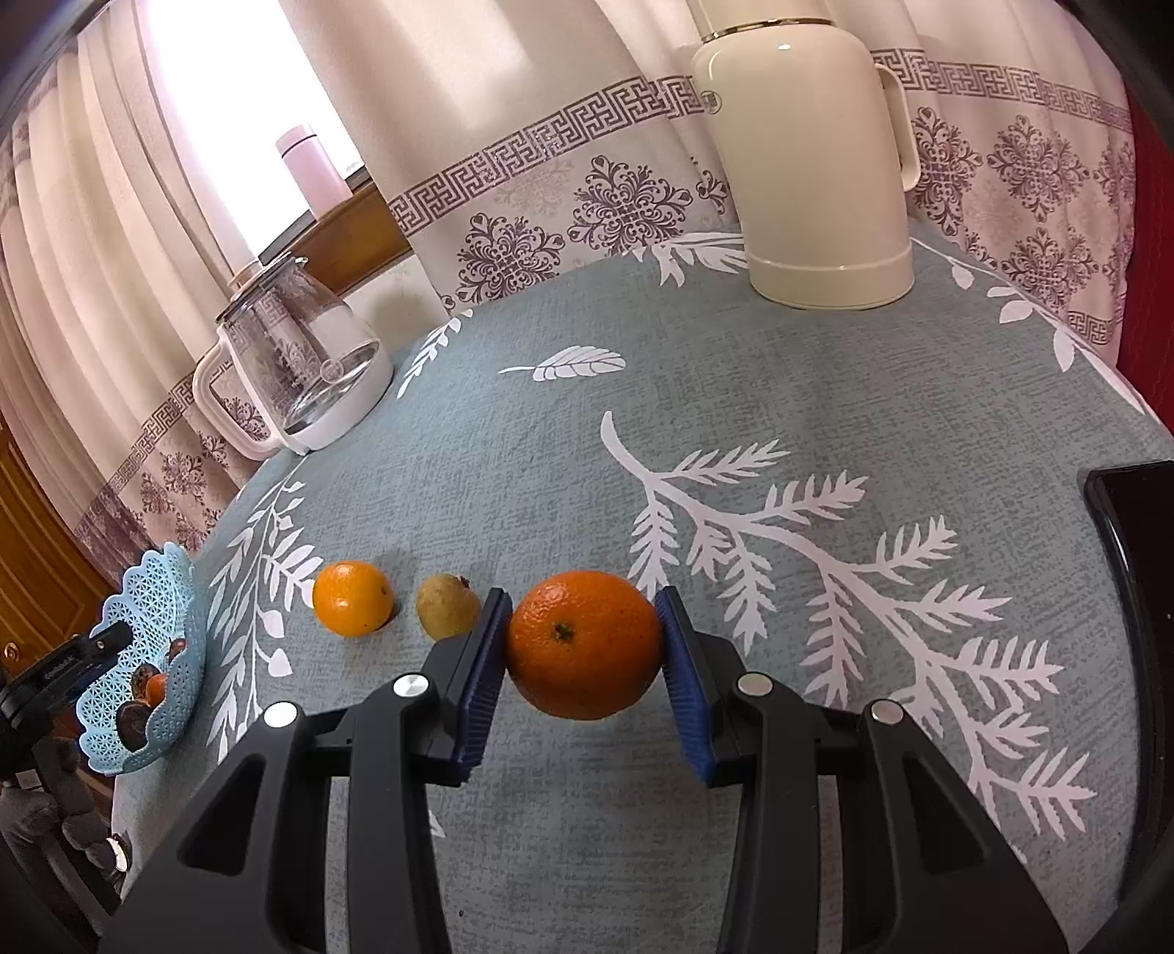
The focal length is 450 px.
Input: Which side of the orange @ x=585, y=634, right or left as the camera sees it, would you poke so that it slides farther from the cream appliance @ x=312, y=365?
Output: left
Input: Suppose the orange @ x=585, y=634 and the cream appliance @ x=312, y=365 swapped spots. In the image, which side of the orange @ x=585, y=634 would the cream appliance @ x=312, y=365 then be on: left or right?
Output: right
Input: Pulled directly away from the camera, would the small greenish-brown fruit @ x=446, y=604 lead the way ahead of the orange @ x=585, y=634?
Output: yes
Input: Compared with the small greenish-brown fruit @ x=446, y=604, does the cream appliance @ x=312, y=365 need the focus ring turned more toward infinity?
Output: yes
